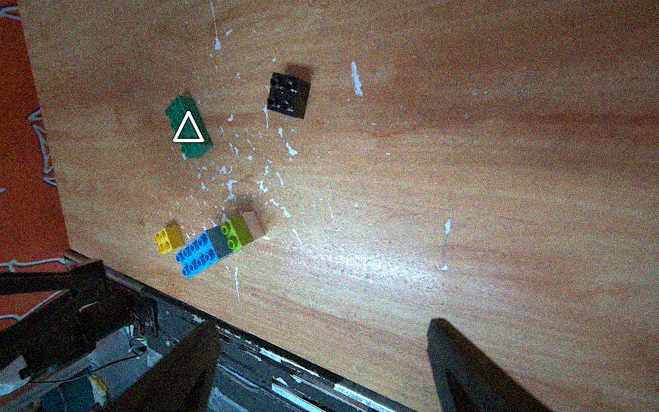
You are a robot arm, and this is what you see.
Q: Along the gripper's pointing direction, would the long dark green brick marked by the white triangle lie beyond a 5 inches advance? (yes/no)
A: Yes.
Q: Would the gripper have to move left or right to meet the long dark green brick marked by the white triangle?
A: Left.
